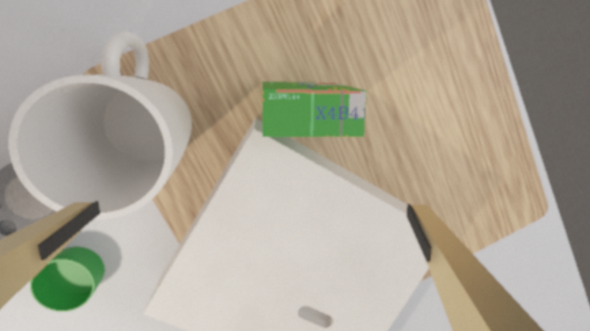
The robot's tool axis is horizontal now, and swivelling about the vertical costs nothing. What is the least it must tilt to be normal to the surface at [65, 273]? 90°
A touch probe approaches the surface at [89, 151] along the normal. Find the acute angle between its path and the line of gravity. 85°
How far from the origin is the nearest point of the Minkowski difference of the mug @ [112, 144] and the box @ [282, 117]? 6 cm
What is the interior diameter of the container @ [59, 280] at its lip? 5 cm
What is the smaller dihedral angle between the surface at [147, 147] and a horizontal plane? 0°
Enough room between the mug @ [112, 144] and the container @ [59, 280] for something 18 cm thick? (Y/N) N
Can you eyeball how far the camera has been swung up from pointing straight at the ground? 16°
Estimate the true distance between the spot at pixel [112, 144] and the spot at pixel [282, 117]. 19 cm
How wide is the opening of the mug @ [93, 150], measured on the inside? 9 cm
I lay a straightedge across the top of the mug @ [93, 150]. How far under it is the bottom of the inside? 11 cm
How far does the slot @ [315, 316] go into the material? 1 cm
